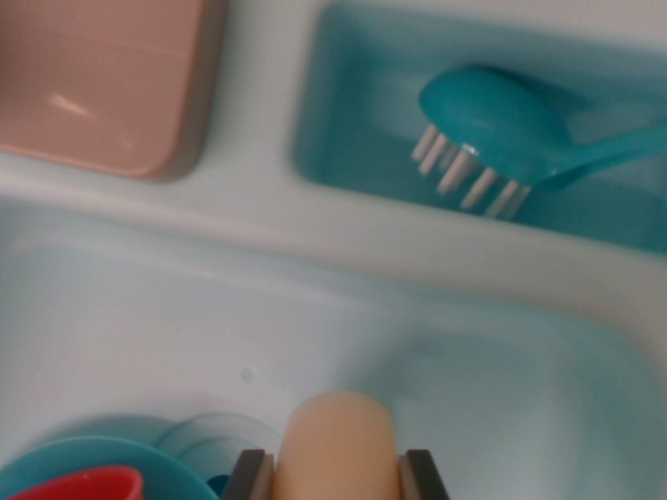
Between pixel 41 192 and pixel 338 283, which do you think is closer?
pixel 41 192

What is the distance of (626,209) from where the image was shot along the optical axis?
174mm

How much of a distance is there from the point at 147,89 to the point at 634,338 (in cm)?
11.0

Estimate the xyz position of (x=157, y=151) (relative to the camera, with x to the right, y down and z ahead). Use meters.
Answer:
(-0.035, -0.021, 0.126)

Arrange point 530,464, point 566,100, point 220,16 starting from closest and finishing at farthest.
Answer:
point 220,16, point 566,100, point 530,464

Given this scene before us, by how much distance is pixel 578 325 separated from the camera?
149 millimetres

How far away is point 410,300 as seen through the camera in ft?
0.651

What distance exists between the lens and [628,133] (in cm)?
13.1

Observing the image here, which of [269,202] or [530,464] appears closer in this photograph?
[269,202]

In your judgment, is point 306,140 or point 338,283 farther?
point 338,283

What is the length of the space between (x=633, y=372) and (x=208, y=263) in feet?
0.409

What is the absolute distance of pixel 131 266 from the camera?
0.672ft

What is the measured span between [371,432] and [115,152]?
0.082 meters

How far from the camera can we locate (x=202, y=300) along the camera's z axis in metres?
0.203

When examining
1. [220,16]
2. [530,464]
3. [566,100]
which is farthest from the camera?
[530,464]

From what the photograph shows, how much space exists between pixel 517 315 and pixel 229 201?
97 mm

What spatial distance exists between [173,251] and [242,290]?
0.99 inches

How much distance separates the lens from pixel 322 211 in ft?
0.448

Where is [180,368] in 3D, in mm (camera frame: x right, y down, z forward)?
(-50, 36, 204)

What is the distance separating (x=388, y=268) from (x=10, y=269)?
0.134 m

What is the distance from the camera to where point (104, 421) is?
20.5 centimetres

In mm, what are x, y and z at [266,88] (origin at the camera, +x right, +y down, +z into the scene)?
(-15, -36, 137)

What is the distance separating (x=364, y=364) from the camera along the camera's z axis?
200 millimetres
